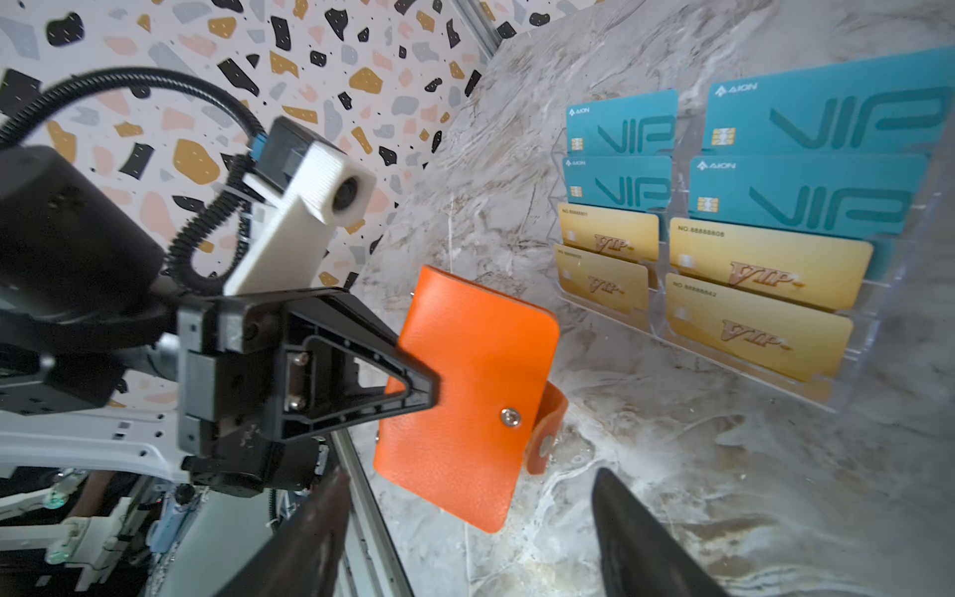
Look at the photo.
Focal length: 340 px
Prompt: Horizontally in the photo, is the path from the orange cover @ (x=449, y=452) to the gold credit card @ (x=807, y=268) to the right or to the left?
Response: Right

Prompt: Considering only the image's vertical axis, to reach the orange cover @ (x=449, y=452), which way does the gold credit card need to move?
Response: Down

